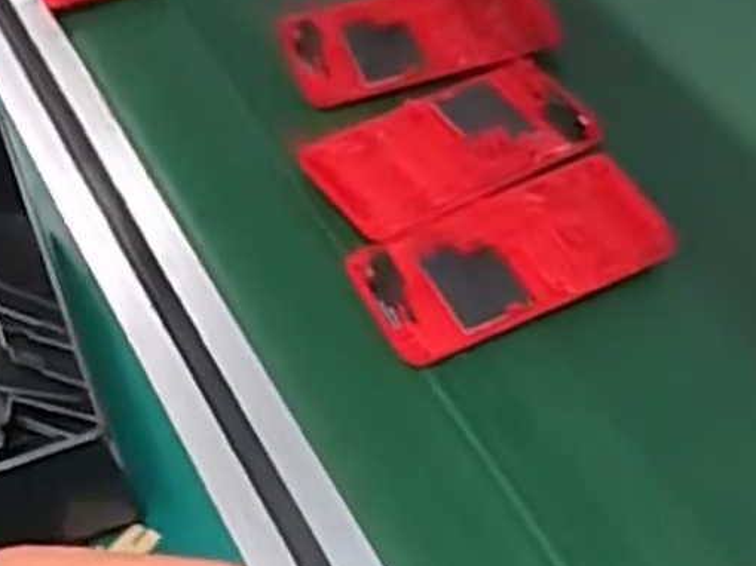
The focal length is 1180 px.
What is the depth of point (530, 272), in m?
0.463
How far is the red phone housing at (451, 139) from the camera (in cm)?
50.2
